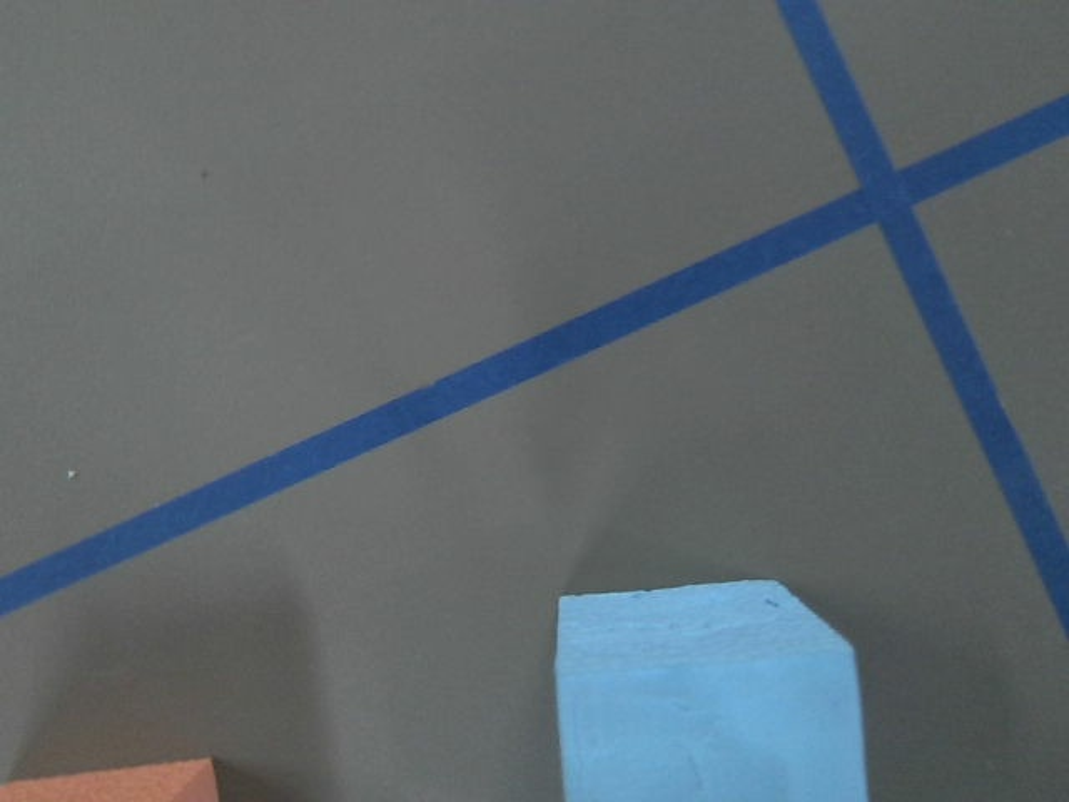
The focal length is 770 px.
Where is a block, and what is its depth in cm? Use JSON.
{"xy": [712, 694], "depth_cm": 15.0}
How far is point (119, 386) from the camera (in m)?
0.211
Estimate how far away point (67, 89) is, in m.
0.210
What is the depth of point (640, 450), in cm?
20.9
